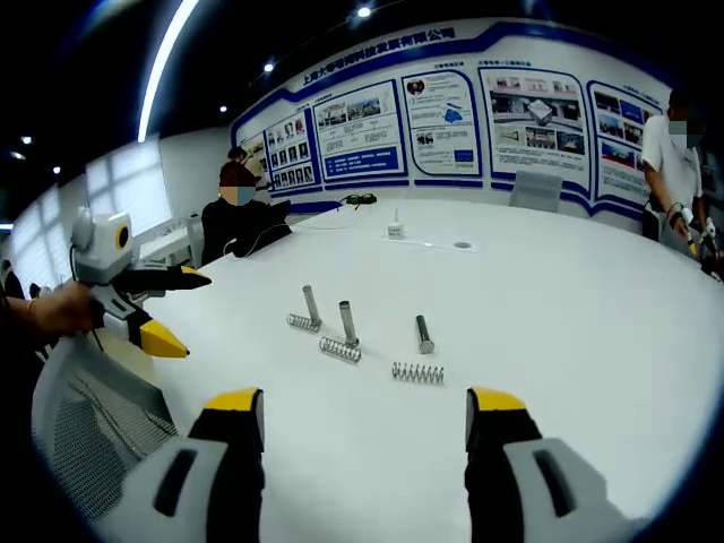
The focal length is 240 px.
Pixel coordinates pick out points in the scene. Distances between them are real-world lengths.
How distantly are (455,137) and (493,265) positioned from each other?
76.69 inches

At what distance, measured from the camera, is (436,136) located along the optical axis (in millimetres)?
1876

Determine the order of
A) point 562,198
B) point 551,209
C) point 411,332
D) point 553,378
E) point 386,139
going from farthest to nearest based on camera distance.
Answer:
point 386,139 → point 562,198 → point 551,209 → point 411,332 → point 553,378

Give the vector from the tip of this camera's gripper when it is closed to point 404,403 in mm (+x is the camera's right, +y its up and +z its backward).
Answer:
(31, -51, -70)

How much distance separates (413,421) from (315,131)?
3.229 meters

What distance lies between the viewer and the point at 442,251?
0.495 meters

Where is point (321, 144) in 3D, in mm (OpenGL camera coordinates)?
(-560, 1716, -2633)

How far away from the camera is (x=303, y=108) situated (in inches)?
97.77

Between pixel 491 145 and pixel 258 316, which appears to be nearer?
pixel 258 316

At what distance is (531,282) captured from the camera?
0.338 m

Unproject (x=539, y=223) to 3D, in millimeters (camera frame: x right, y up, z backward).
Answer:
(588, 191, -637)

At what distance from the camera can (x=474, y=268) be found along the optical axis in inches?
16.08

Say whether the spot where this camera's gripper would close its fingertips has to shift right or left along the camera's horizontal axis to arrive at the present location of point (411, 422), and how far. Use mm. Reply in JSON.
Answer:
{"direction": "right", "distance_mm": 35}

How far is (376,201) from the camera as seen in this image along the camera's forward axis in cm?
117.4

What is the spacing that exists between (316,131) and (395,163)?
1.208 meters

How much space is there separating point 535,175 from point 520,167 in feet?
1.253

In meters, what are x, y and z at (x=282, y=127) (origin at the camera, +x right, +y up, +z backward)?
(-1.235, 2.248, -2.832)

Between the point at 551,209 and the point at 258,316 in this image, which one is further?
the point at 551,209

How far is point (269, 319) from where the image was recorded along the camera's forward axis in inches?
13.56

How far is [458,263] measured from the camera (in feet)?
1.439

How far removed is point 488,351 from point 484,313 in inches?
2.80

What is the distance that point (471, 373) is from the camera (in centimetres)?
21.1

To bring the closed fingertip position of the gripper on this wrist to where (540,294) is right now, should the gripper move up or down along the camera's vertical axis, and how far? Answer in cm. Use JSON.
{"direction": "up", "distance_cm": 3.8}

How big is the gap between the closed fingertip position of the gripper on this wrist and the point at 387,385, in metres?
0.102

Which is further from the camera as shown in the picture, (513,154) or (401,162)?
(401,162)

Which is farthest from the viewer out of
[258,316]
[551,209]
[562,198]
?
[562,198]

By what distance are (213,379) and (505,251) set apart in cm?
57.8
